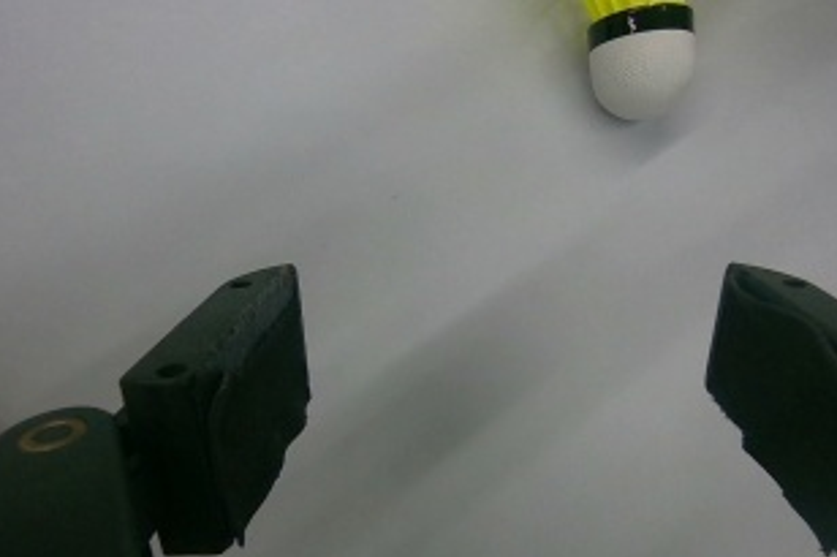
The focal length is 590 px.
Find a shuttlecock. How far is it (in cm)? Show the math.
Location: (642, 33)
Endpoints: (591, 59), (691, 59)
Apparent span = 691 − 591 = 100 px
Physical span ≈ 2.4 cm
Depth = focal length × physical span ÷ apparent span = 590 × 2.4 ÷ 100 = 14.2 cm
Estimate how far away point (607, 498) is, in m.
0.147
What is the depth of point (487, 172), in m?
0.157
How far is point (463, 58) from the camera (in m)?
0.162
